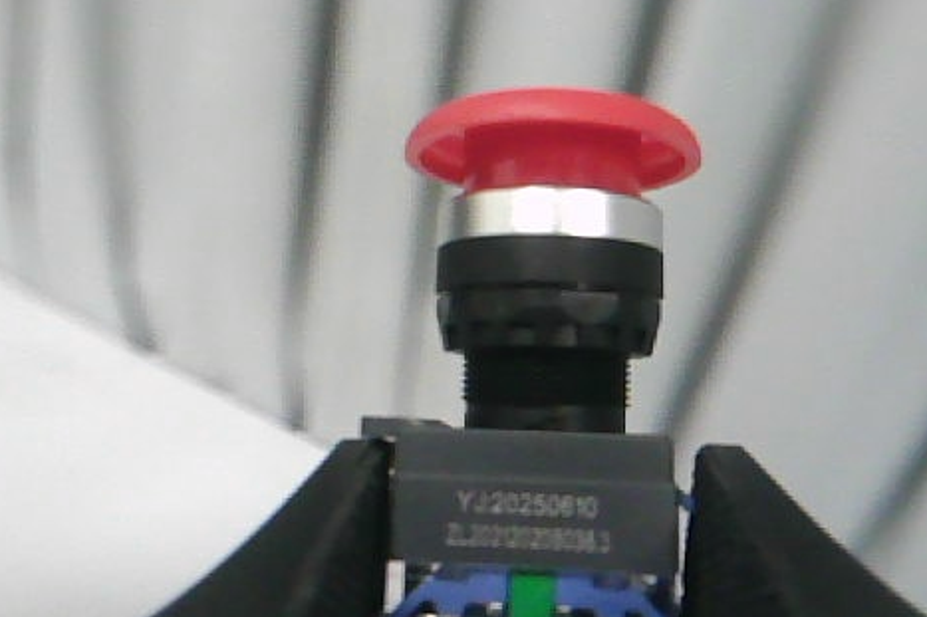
The real width of the red cap is roughly 1 cm.
End to end, the red cap spans about 4 cm.
